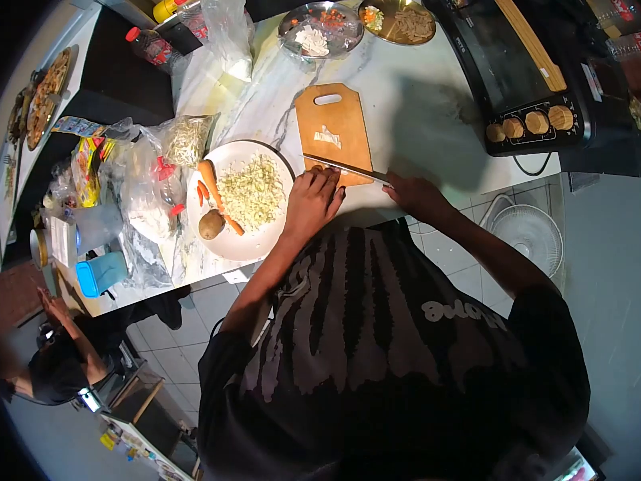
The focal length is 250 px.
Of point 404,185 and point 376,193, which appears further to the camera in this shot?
point 376,193

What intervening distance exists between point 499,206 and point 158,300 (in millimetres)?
2253

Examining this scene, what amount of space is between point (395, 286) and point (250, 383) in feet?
0.626

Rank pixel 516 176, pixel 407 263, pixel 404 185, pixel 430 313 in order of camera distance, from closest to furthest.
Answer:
pixel 430 313
pixel 407 263
pixel 404 185
pixel 516 176

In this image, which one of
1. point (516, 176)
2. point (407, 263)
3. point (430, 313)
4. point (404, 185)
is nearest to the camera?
point (430, 313)

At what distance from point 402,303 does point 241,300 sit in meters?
0.306

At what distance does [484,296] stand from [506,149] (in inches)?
58.37

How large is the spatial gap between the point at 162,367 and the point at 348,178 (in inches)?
94.69

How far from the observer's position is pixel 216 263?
553 millimetres

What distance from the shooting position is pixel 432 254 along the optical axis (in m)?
1.460

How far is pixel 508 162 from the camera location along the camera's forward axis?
48.0 cm

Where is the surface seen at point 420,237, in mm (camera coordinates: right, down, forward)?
(621, -23, 1447)

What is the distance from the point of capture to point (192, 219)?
0.525m

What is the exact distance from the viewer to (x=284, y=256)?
459 millimetres

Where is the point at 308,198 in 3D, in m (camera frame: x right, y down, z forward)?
(-0.022, -0.075, 0.435)

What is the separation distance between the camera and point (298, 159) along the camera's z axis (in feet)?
1.617

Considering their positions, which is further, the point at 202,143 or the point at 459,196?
the point at 459,196

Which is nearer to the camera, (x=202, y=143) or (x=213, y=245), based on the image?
(x=202, y=143)

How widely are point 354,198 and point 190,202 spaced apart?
1.229ft

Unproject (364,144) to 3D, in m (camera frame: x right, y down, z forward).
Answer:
(0.086, -0.199, 0.477)

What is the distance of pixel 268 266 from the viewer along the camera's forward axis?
45.9cm

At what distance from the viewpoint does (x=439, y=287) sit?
9.99 inches

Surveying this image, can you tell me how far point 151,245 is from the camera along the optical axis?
0.552 m
